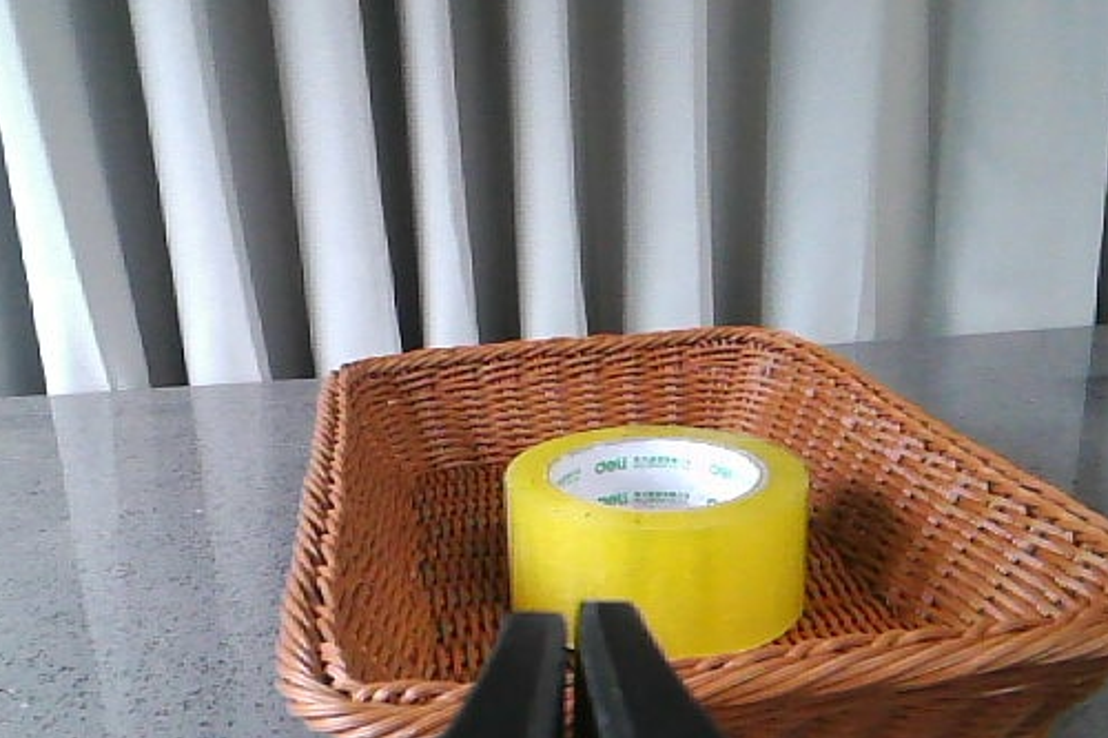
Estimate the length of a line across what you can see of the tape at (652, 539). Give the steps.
Physical span ≈ 10.4 cm
Opposite edges: (508, 541), (805, 541)
Span in pixels = 805 − 508 = 297 px
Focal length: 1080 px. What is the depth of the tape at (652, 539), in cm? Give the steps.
Distance = focal length × physical span / span in pixels = 1080 × 10.4 / 297 = 37.8 cm
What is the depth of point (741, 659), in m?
0.256
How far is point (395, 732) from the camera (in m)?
0.239
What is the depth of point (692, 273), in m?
0.795
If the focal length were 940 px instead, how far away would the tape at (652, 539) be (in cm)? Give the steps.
Distance = focal length × physical span / span in pixels = 940 × 10.4 / 297 = 32.9 cm
